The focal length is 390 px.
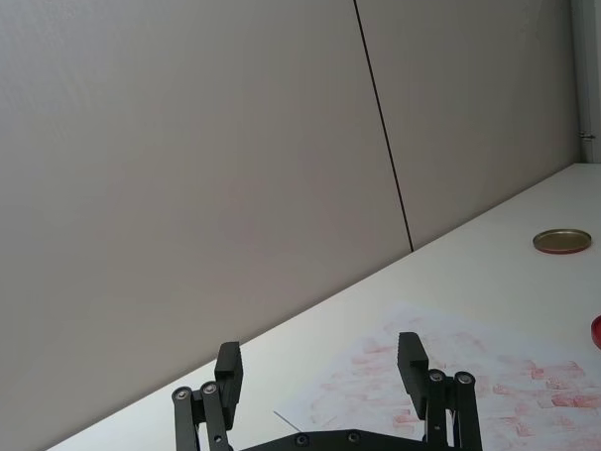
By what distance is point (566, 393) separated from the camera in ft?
0.928

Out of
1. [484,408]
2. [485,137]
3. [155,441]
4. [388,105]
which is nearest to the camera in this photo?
[484,408]

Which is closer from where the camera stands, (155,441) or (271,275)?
(155,441)

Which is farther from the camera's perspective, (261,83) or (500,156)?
(500,156)

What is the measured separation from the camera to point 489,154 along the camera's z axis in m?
0.630

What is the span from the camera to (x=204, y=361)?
0.460 m

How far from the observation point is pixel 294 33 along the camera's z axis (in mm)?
453

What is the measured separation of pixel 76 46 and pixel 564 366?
0.502 metres

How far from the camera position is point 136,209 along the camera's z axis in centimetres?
41.0

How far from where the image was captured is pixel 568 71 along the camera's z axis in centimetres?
68.7

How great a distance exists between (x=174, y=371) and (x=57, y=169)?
0.251m

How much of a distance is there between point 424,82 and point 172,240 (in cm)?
40.9

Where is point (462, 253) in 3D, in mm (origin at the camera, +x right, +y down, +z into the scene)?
(199, 34, 479)

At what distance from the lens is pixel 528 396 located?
0.943 feet

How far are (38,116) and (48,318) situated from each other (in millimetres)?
200

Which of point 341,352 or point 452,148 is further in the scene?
point 452,148

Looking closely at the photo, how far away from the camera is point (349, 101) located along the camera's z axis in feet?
1.676

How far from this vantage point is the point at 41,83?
35.0 cm

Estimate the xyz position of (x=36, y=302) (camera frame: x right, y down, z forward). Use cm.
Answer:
(-26.4, 7.7, 38.3)

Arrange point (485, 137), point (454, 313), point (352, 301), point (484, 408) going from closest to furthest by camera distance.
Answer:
point (484, 408) < point (454, 313) < point (352, 301) < point (485, 137)

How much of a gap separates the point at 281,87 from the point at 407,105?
0.195m

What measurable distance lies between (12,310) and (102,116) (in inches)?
8.25

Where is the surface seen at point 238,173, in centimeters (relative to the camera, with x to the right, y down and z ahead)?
(-7.3, -6.0, 45.7)
